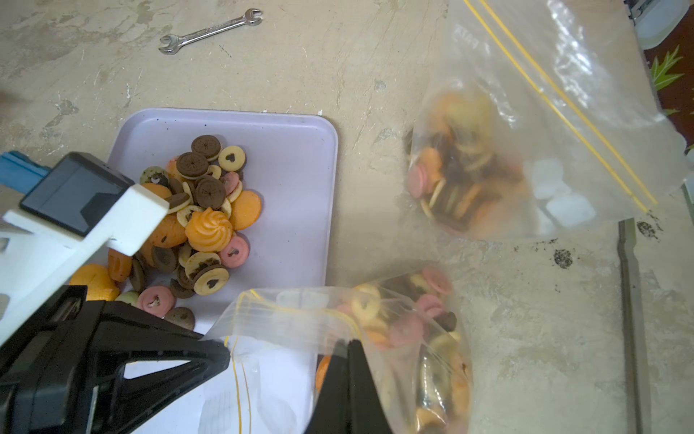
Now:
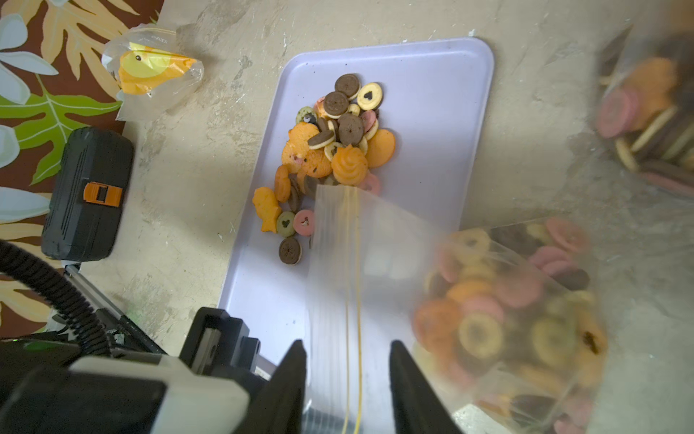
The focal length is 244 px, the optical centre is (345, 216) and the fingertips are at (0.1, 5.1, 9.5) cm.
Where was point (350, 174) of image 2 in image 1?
[210, 240]
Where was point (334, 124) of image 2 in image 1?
[190, 186]
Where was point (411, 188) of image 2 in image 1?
[279, 248]
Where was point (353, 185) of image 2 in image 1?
[215, 251]
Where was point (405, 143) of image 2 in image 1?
[270, 204]
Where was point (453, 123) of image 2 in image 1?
[312, 185]
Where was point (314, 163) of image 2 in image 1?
[163, 231]
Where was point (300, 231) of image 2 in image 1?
[149, 313]
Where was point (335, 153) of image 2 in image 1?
[190, 219]
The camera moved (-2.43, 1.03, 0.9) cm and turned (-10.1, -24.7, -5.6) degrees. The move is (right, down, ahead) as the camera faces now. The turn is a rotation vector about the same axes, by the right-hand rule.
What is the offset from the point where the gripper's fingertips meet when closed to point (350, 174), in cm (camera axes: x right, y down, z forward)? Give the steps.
Match in image 1: (210, 240)
Lens distortion: small
Without the rotation = (210, 240) rotated by (10.1, 24.7, 5.6) degrees = (327, 189)
Disparity in x = 327 - 350 = -23 px
Pixels from centre = 327 - 345 = -18 px
Depth = (focal length * move right - pixels from centre * move ahead) / disparity = (244 * (-2.43) - (-18) * 0.9) / (-23) = (-592.92 - (-16.2)) / (-23) = -576.72 / (-23) = 25.1 cm
Right of the camera: about 0.5 cm
Down from the camera: about -4.0 cm
Offset = (right, down, depth) - fingertips = (0.5, -4.0, 25.1) - (0.1, 5.1, 9.5) = (0.4, -9.1, 15.6) cm
Would closing now pinch that exact spot? no
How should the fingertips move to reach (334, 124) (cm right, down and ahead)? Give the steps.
Match in image 1: (190, 186)
Lens distortion: small
Without the rotation = (190, 186) rotated by (10.1, 24.7, 5.6) degrees = (314, 140)
Disparity in x = 314 - 334 = -20 px
Pixels from centre = 314 - 345 = -31 px
Depth = (focal length * move right - pixels from centre * move ahead) / disparity = (244 * (-2.43) - (-31) * 0.9) / (-20) = (-592.92 - (-27.9)) / (-20) = -565.02 / (-20) = 28.3 cm
Right of the camera: about -1.3 cm
Down from the camera: about -9.8 cm
Offset = (right, down, depth) - fingertips = (-1.3, -9.8, 28.3) - (0.1, 5.1, 9.5) = (-1.4, -14.9, 18.8) cm
Would closing now pinch that exact spot? no
